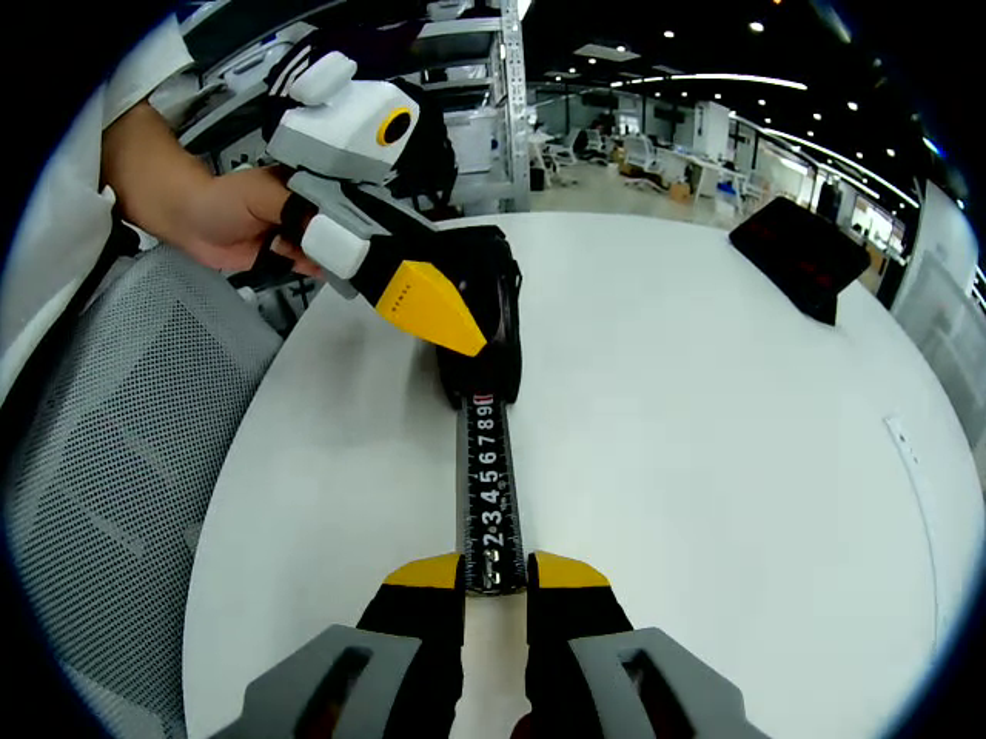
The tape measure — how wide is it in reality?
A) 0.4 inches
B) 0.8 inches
B
